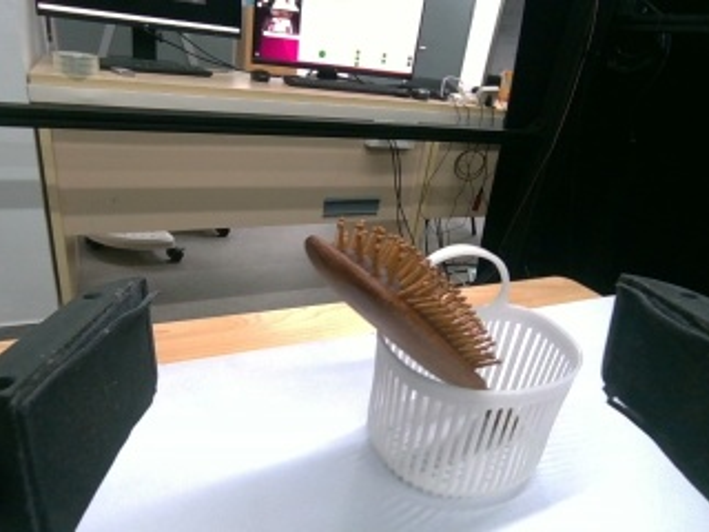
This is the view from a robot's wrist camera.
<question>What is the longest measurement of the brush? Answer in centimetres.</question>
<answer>I'd guess 10.6 cm.</answer>
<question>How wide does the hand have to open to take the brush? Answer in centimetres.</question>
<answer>About 4.3 cm.</answer>
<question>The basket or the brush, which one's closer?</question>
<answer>Should be the brush.</answer>
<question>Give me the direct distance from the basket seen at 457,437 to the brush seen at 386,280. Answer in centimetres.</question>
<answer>It's about 12.3 cm.</answer>
